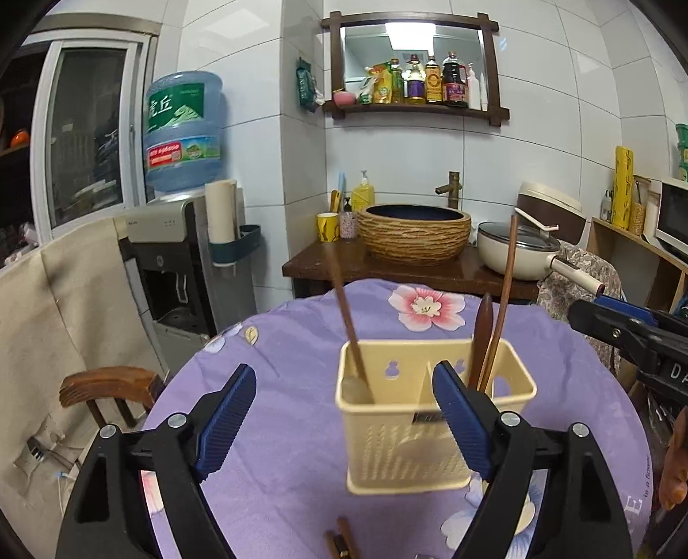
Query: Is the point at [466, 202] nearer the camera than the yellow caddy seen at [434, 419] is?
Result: no
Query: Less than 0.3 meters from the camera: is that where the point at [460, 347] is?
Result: yes
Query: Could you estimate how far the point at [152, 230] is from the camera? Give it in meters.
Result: 0.645 meters
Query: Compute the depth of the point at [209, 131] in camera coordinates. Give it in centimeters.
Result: 66.2 centimeters
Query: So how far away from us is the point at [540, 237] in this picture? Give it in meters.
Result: 0.656 meters
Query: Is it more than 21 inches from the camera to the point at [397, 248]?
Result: yes
